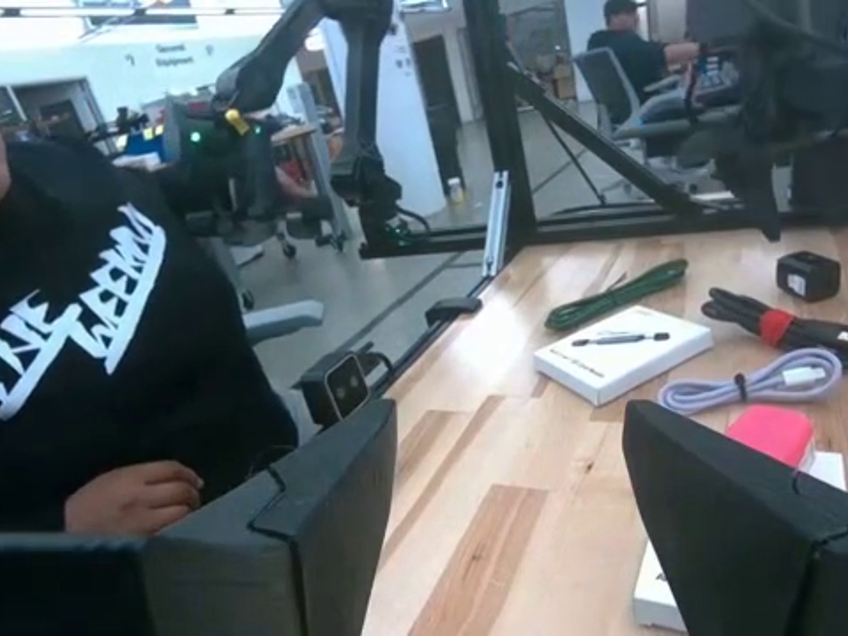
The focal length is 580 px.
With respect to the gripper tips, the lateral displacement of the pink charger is 6 inches to the right.
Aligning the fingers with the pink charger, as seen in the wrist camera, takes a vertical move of 4 inches down.
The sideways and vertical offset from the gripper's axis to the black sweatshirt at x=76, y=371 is 11 inches to the left and 5 inches down.
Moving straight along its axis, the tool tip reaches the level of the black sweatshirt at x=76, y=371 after 11 inches.
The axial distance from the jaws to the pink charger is 6 inches.
